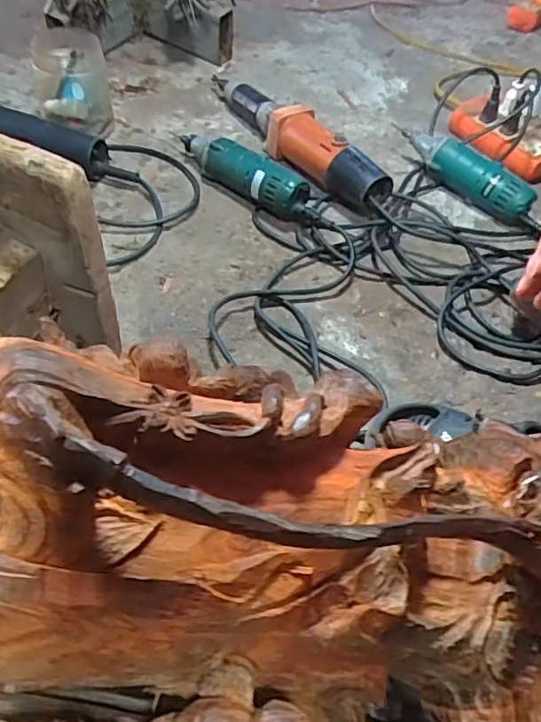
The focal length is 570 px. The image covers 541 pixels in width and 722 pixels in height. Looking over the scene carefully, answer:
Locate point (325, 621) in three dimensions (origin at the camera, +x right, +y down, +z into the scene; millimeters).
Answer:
(23, 106, 231)

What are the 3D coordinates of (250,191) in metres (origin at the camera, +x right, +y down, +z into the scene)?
(-0.025, -0.216, 0.722)

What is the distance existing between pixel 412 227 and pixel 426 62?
21.52 inches

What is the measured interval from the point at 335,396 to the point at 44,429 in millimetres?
136

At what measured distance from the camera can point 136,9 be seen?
3.270 ft

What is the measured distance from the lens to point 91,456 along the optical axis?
19.1 cm

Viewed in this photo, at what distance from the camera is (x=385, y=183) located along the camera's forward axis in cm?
72.0

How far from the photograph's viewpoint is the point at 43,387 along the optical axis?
0.664 ft

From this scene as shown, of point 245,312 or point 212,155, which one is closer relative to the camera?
point 245,312

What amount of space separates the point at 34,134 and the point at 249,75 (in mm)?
434

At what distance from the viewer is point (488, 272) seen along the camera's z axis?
2.240 feet

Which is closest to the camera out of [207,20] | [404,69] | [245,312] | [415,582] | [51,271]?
[415,582]

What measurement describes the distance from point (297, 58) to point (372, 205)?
486 millimetres

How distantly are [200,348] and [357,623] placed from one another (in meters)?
0.393

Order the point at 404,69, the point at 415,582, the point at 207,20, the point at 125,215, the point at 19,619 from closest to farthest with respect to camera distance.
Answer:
1. the point at 19,619
2. the point at 415,582
3. the point at 125,215
4. the point at 207,20
5. the point at 404,69

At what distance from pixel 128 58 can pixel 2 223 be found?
749 millimetres

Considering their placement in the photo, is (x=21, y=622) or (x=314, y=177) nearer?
(x=21, y=622)

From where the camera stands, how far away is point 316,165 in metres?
0.762

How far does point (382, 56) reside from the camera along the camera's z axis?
3.519ft

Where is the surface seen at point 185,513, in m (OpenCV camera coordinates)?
(-0.029, 0.052, 0.195)

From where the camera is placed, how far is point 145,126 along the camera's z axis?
85.6 cm

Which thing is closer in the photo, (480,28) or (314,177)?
(314,177)

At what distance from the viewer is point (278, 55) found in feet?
3.433
